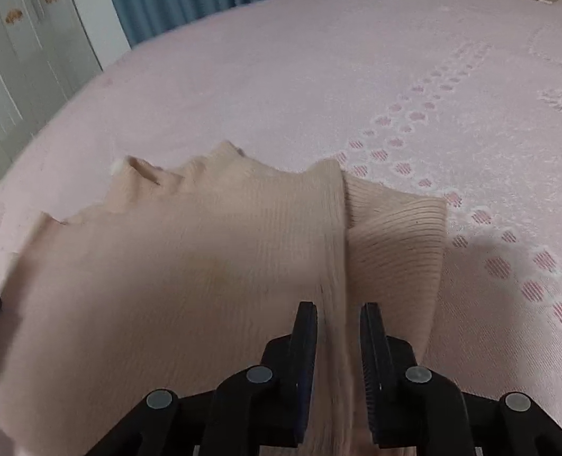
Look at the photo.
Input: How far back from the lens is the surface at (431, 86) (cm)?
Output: 31.3 cm
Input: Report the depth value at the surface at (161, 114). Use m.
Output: 0.465 m
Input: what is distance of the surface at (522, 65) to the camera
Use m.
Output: 0.312 m
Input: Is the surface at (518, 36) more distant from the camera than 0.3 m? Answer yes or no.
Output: Yes
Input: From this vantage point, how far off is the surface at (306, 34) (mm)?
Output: 561 mm
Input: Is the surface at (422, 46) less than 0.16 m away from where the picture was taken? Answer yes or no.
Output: No
